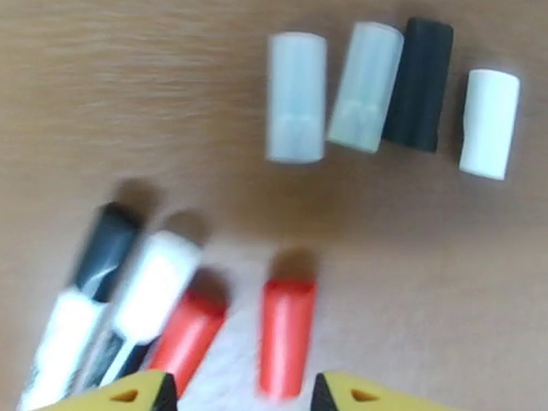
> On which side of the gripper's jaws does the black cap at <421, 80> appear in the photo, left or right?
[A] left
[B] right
B
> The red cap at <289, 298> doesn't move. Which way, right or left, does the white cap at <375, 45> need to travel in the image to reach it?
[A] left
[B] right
A
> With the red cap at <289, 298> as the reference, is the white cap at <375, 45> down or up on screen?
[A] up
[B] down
A
